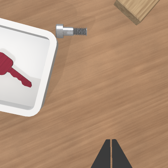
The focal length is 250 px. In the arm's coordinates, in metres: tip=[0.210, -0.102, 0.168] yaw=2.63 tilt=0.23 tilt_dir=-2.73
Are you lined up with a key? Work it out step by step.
Key: pixel (6, 67)
Spot straight below the gripper: (94, 108)
Error right in the image ~ -0.094 m
Error up in the image ~ 0.049 m
Image right, in the arm's axes = (cos(yaw), sin(yaw)) = (cos(2.63), sin(2.63)) = (-0.872, 0.490)
Image up, in the arm's axes = (-sin(yaw), cos(yaw)) = (-0.490, -0.872)
Move = error right * image right + error up * image up = -0.094 * (-0.872, 0.490) + 0.049 * (-0.490, -0.872) = (0.058, -0.089) m
Target = tip + move = (0.210, -0.102) + (0.058, -0.089) = (0.268, -0.191) m
Length of the move = sqrt(0.058**2 + (-0.089)**2) = 0.106 m
Lined up (within 0.02 m)? 0.106 >= 0.02, so no
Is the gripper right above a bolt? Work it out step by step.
Bolt: pixel (68, 31)
Spot straight below the gripper: (94, 108)
Error right in the image ~ -0.027 m
Error up in the image ~ 0.088 m
Image right, in the arm's axes = (cos(yaw), sin(yaw)) = (cos(2.63), sin(2.63)) = (-0.872, 0.490)
Image up, in the arm's axes = (-sin(yaw), cos(yaw)) = (-0.490, -0.872)
Move = error right * image right + error up * image up = -0.027 * (-0.872, 0.490) + 0.088 * (-0.490, -0.872) = (-0.020, -0.090) m
Target = tip + move = (0.210, -0.102) + (-0.020, -0.090) = (0.190, -0.192) m
Length of the move = sqrt((-0.020)**2 + (-0.090)**2) = 0.092 m
Lined up (within 0.02 m)? 0.092 >= 0.02, so no
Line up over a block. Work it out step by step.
Block: pixel (137, 1)
Spot straight below the gripper: (94, 108)
Error right in the image ~ 0.046 m
Error up in the image ~ 0.120 m
Image right, in the arm's axes = (cos(yaw), sin(yaw)) = (cos(2.63), sin(2.63)) = (-0.872, 0.490)
Image up, in the arm's axes = (-sin(yaw), cos(yaw)) = (-0.490, -0.872)
Move = error right * image right + error up * image up = 0.046 * (-0.872, 0.490) + 0.120 * (-0.490, -0.872) = (-0.099, -0.082) m
Target = tip + move = (0.210, -0.102) + (-0.099, -0.082) = (0.111, -0.184) m
Length of the move = sqrt((-0.099)**2 + (-0.082)**2) = 0.129 m
Lined up to begin with (within 0.02 m)? 0.129 >= 0.02, so no
